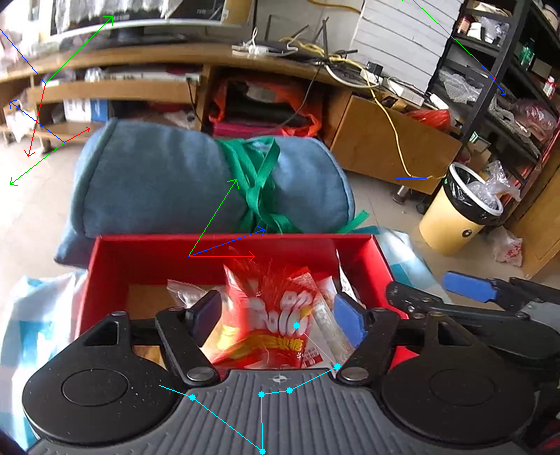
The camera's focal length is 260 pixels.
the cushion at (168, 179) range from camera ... 10 in
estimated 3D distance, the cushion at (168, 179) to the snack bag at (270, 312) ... 7 in
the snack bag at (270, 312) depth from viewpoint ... 9 in
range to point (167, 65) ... 23 in
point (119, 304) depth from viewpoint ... 9 in
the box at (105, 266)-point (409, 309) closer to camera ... point (409, 309)
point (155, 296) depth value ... 10 in
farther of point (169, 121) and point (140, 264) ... point (169, 121)
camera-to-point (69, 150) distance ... 29 in
